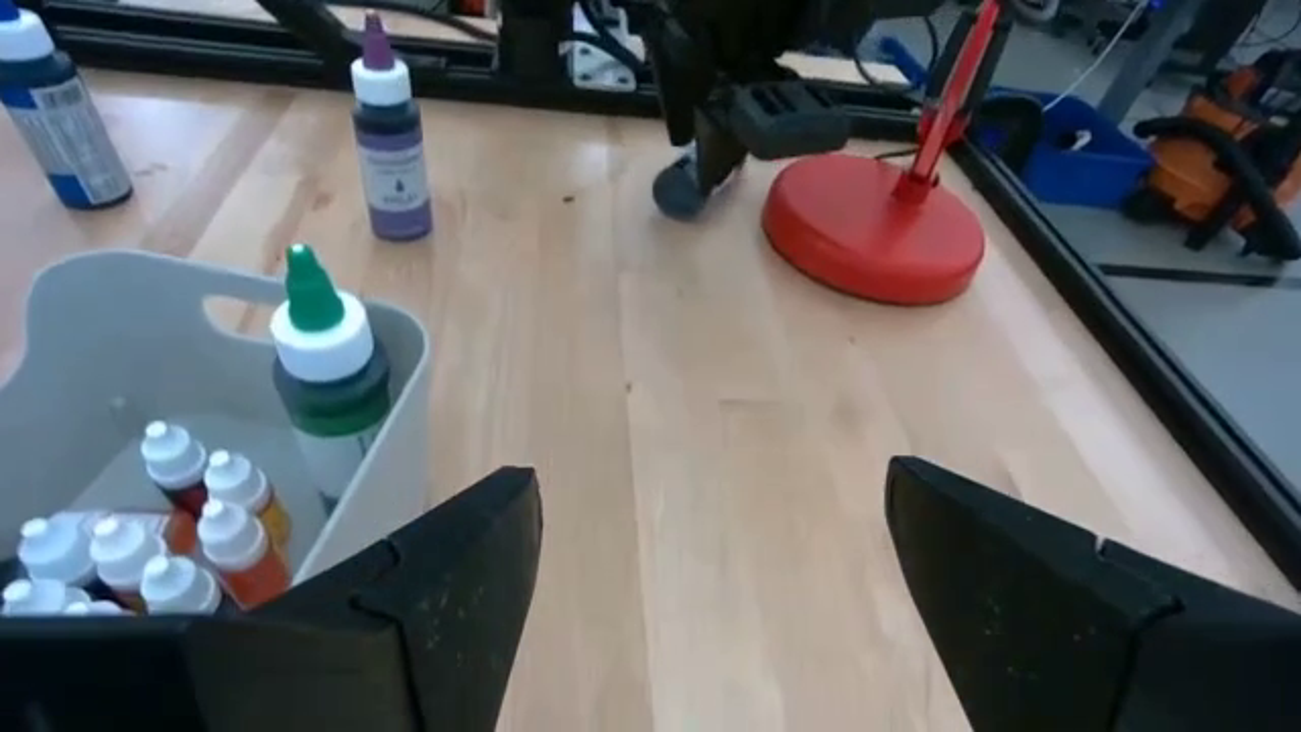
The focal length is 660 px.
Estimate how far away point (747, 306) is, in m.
0.382
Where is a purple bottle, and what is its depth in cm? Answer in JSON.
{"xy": [391, 167], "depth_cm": 34.8}
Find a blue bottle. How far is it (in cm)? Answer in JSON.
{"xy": [62, 127], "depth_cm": 33.1}
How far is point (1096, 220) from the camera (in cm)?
236.6
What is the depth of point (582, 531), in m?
0.265
